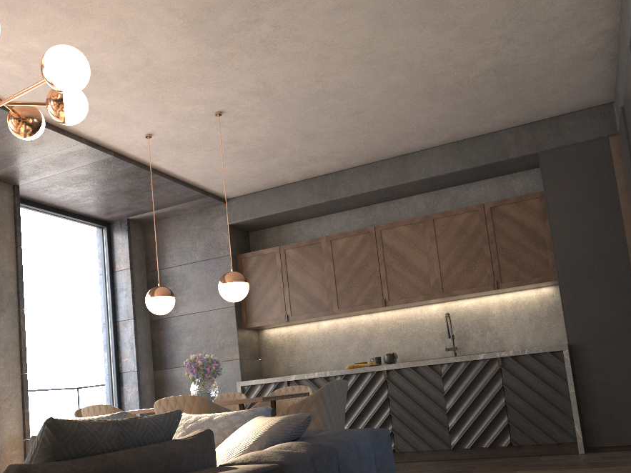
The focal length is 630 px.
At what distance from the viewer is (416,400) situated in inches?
235

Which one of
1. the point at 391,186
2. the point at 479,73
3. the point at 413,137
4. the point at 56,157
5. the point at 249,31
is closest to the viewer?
the point at 249,31

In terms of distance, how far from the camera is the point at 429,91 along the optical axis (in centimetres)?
524

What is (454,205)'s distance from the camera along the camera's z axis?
6.76 metres

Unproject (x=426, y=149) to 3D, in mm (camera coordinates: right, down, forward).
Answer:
(1118, -863, 6485)

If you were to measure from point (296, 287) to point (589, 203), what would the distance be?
120 inches

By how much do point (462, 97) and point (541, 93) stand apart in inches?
27.1

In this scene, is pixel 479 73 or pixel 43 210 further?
pixel 43 210

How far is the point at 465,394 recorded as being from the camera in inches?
228

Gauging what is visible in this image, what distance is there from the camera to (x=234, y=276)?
4783 mm

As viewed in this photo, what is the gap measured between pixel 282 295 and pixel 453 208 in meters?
2.07

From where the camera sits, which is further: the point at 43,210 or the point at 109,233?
the point at 109,233

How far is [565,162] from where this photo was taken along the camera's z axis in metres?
5.90

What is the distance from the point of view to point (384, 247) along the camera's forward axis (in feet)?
21.8

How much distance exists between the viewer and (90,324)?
697 centimetres

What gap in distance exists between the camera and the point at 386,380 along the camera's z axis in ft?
20.1

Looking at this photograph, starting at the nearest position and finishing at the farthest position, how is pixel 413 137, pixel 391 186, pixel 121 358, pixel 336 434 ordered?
pixel 336 434 → pixel 413 137 → pixel 391 186 → pixel 121 358

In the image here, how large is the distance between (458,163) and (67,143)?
142 inches

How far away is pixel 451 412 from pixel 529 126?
2797 millimetres

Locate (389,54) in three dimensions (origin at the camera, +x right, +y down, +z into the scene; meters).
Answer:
(0.52, -1.27, 4.62)

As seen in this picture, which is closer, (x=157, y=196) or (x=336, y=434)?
(x=336, y=434)

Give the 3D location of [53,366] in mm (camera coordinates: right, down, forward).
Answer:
(-2696, 1331, 6365)

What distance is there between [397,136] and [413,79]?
3.65 ft
